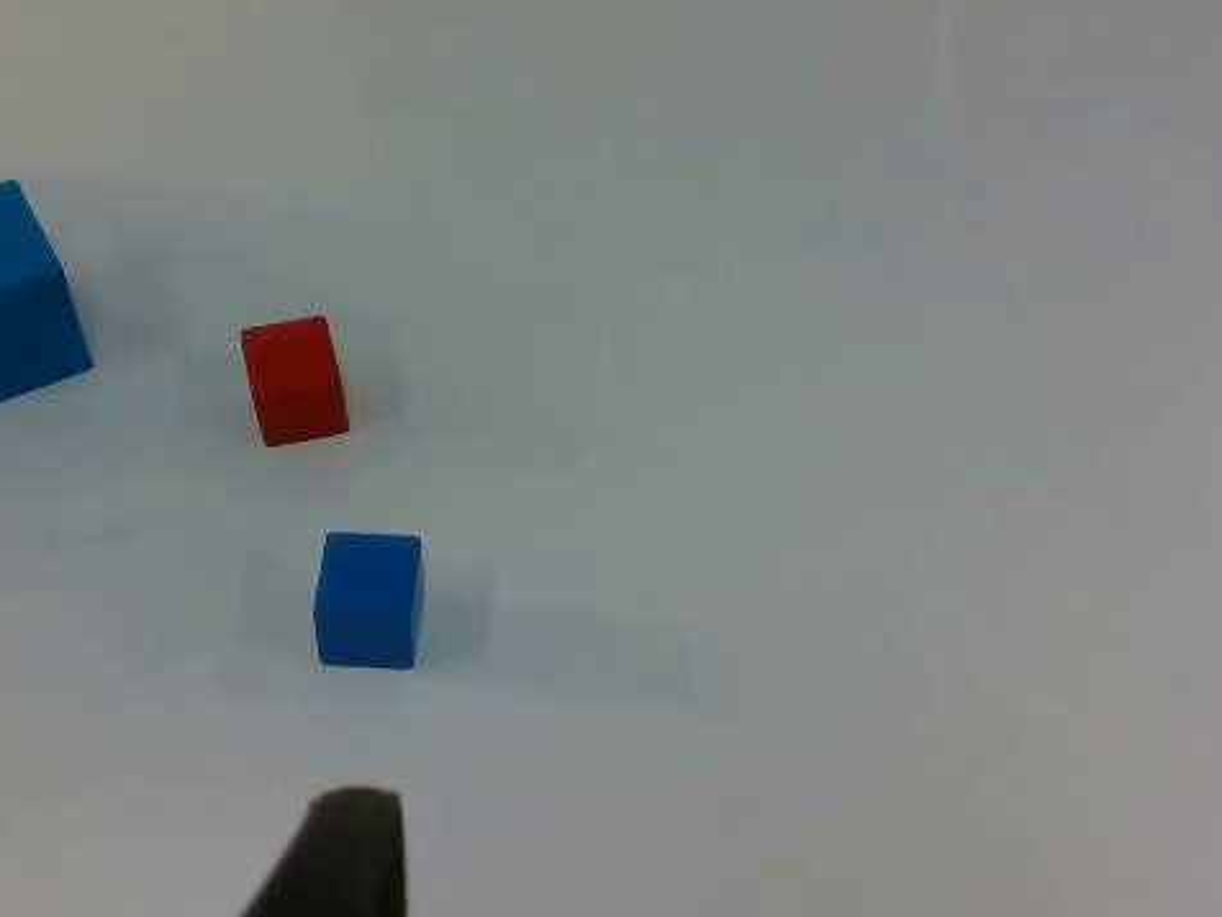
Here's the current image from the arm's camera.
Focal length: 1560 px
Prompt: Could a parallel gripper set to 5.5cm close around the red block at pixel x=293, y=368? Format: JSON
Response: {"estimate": true}

